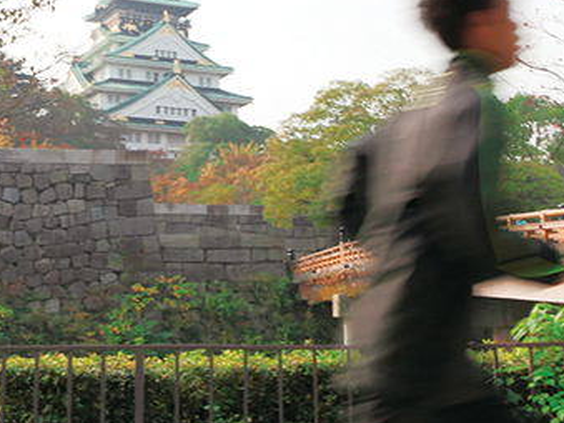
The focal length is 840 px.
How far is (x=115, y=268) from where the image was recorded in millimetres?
18430

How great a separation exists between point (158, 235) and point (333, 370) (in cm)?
1363

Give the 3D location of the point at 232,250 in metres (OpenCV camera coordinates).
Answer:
(-1.19, 0.91, 19.99)

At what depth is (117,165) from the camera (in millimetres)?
18883

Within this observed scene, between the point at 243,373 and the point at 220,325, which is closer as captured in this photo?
the point at 243,373

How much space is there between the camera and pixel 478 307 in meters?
1.77

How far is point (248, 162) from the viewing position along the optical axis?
37.1 m

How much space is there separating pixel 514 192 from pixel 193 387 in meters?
4.40

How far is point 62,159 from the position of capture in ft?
60.9

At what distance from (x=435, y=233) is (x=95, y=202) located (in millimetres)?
17508

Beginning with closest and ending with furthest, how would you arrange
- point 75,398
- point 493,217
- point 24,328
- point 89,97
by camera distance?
1. point 493,217
2. point 75,398
3. point 24,328
4. point 89,97

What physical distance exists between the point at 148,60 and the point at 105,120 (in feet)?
59.6

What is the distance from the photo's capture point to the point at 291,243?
2127 centimetres

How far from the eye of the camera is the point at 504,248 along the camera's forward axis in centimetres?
175

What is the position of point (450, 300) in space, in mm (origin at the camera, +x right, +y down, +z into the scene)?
(323, 170, 1696)

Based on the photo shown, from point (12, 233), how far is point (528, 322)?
14.1m

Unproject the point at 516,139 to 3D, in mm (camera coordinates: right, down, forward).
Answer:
(490, -154, 1817)

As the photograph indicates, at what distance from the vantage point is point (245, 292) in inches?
776

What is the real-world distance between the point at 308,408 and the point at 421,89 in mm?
4364

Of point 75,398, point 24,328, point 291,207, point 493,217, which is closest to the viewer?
point 493,217

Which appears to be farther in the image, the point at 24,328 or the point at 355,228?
the point at 24,328

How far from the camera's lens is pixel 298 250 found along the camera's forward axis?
70.0 ft

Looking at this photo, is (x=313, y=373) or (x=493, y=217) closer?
(x=493, y=217)
